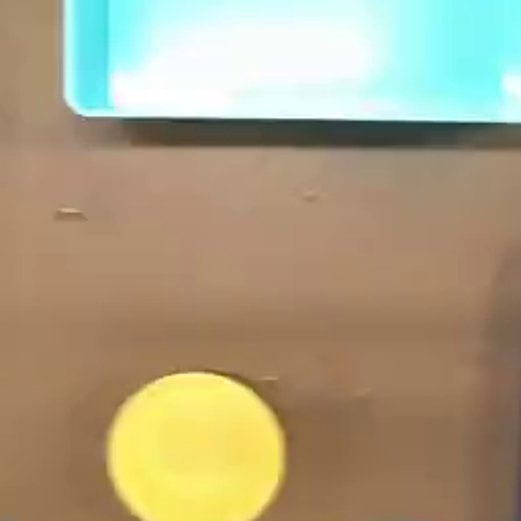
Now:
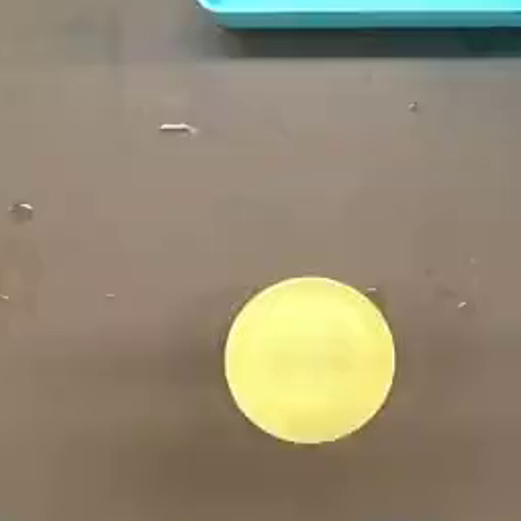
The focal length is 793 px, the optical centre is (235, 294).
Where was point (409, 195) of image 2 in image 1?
[304, 286]
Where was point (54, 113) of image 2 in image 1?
out of view
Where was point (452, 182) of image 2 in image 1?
[347, 275]
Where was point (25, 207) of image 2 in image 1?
out of view
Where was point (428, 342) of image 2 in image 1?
[322, 433]
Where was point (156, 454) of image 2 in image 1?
out of view
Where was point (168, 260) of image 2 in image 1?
[62, 347]
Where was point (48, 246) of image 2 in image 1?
out of view
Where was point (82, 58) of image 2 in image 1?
out of view
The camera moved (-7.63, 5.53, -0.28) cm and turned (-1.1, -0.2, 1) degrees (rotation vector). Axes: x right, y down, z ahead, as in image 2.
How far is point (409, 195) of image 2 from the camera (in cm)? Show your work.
Same point in image 1: (304, 286)
Lens distortion: small
Without the rotation = (304, 286) rotated by (1.1, 0.2, -1) degrees = (307, 270)
Shift in x = 307 - 409 = -102 px
Pixels from centre = 307 - 235 = 72 px
Depth = (focal length * move right - pixels from centre * move ahead) / shift = (793 * (-7.63) - 72 * (-0.28)) / (-102) = (-6050.59 - (-20.16)) / (-102) = -6030.43 / (-102) = 59.1 cm
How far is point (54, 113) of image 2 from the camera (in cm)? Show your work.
Same point in image 1: out of view, so can't triangulate
Depth: about 57.6 cm
